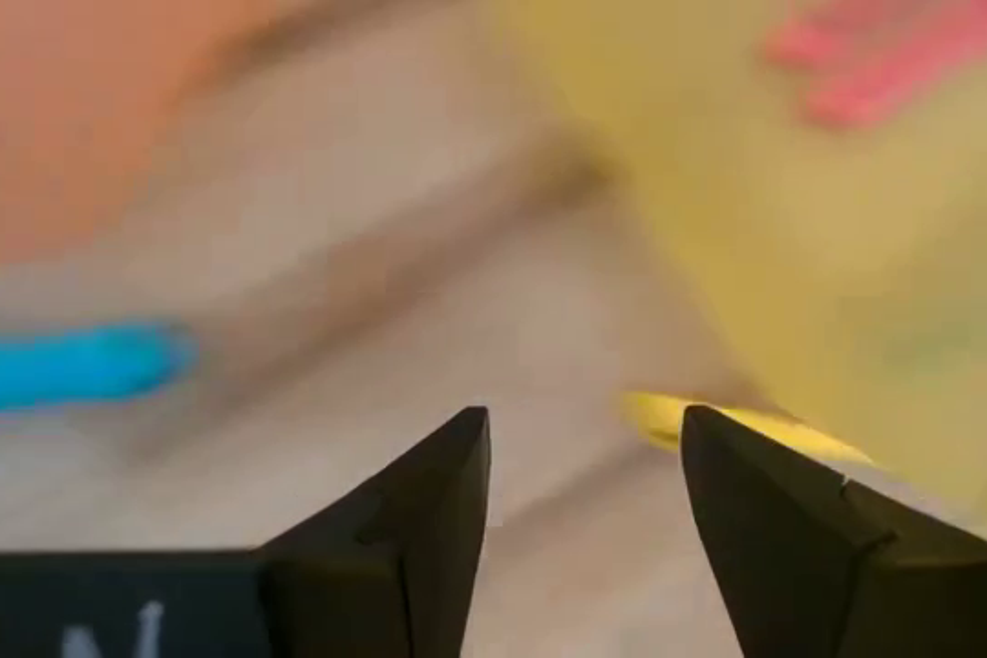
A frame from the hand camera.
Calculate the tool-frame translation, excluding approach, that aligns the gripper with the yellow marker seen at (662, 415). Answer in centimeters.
Right 2.9 cm, then down 3.2 cm
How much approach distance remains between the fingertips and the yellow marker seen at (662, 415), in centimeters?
7.0 cm
